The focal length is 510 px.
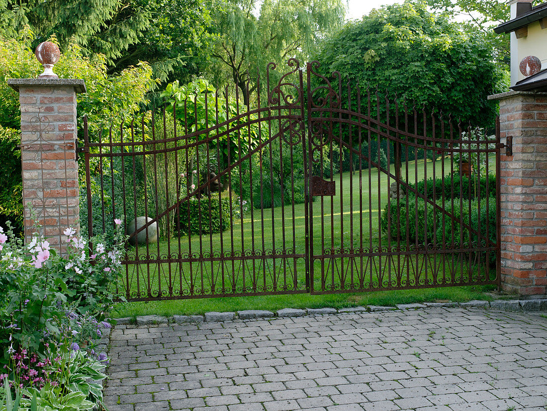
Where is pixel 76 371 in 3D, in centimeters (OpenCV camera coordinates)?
(-121, 102, 316)

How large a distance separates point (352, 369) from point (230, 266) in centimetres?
411

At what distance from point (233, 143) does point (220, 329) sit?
7.27 m

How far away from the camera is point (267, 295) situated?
5.38 m

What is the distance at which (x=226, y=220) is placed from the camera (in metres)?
11.7

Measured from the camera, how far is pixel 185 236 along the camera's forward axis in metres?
11.2

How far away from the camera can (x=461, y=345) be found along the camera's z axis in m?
4.21

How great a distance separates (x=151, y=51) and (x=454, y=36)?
36.7 feet

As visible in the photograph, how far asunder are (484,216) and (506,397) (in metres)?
3.41

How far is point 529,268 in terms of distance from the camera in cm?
534

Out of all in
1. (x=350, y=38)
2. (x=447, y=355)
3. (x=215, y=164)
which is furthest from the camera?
(x=215, y=164)

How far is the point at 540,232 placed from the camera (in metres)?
5.34

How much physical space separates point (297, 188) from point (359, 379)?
554 inches

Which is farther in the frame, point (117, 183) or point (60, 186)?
point (117, 183)

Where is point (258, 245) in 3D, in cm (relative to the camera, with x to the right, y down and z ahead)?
(-28, 72, 934)

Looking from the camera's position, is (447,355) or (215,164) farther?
(215,164)

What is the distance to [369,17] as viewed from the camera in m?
9.70

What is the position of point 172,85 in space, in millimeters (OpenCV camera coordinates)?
(-2278, -2704, 11555)

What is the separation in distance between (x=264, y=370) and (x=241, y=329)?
41.1 inches

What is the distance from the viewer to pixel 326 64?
389 inches

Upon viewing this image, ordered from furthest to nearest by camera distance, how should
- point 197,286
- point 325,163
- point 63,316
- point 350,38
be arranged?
point 325,163, point 350,38, point 197,286, point 63,316

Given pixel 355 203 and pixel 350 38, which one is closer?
pixel 350 38

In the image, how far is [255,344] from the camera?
432cm
